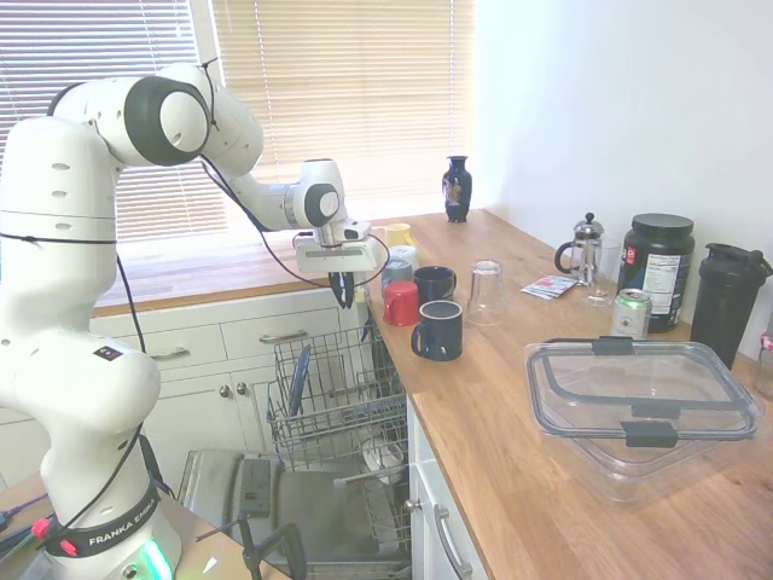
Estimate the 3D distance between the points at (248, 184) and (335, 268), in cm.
27.9
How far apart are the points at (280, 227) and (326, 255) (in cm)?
14.7
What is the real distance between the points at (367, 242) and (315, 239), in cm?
11.8
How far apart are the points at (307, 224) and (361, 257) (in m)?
0.168
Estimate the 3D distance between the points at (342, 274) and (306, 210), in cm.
22.5
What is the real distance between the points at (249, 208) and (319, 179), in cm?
15.1
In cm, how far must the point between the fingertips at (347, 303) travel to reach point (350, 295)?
2.8
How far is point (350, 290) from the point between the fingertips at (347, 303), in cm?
4.0
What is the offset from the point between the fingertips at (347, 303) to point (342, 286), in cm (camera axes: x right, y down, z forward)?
-1.0, -4.1, -1.4
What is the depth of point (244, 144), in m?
0.724
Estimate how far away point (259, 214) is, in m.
0.952
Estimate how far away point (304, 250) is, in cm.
109.4
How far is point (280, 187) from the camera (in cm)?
94.6
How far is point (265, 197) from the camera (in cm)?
94.8
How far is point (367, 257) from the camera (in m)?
1.051
